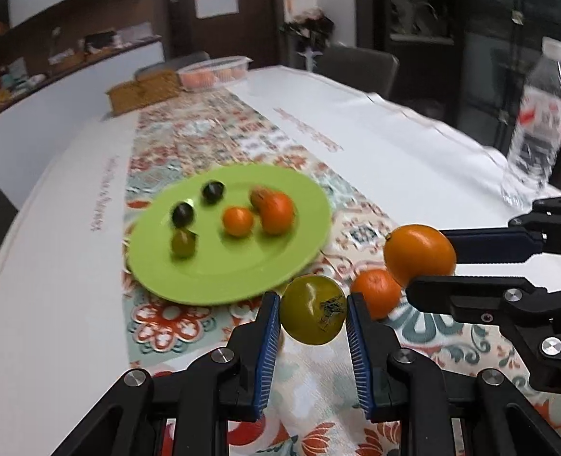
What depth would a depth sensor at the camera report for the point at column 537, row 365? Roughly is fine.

56 millimetres

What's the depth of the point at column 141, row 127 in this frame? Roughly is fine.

691 millimetres

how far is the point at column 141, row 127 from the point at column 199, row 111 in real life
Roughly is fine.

162 millimetres

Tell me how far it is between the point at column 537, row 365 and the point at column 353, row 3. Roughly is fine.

2171 millimetres

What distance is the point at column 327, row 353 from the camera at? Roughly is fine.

200 millimetres

